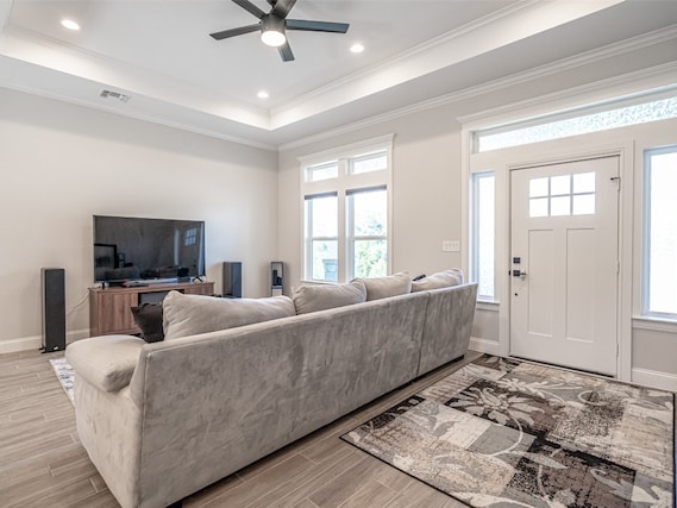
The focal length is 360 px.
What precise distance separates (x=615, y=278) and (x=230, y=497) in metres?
3.55

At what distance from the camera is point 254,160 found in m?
6.18

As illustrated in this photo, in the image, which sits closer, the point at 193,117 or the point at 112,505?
the point at 112,505

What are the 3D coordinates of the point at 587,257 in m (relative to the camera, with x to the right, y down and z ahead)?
(2.34, 0.03, 3.49)

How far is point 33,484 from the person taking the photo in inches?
68.6

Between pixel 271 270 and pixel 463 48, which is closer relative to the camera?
pixel 463 48

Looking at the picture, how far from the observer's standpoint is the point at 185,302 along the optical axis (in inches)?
65.2

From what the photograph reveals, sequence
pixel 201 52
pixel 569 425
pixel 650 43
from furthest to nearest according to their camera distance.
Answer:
pixel 201 52 → pixel 650 43 → pixel 569 425

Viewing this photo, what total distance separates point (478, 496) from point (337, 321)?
110 centimetres

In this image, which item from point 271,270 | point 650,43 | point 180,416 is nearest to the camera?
point 180,416

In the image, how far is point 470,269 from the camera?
4.23m

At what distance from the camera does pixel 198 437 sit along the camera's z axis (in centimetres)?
158

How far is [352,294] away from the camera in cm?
248

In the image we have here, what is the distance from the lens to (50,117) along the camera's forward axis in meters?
4.10

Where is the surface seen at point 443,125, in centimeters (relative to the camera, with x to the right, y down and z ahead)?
(126, -156, 441)

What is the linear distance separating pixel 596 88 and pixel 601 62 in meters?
0.23

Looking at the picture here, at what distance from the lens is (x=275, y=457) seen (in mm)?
2000

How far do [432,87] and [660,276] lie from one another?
284cm

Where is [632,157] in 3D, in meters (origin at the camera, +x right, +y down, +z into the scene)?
(2.53, -0.83, 3.22)

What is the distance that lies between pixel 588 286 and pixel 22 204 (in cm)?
600

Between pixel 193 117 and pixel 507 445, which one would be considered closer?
pixel 507 445

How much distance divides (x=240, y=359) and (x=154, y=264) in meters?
3.63

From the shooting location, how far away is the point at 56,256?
4.16 m
